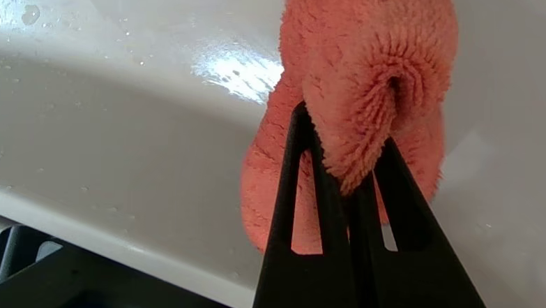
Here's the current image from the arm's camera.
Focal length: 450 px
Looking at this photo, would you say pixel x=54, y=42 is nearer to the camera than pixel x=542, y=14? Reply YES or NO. NO.
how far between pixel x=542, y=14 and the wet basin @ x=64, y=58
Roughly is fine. 30 centimeters.
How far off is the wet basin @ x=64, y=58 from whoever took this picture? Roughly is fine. 32 centimeters.
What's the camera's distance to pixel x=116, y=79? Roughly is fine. 32 centimeters.
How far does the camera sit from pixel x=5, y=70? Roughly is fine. 32 centimeters.
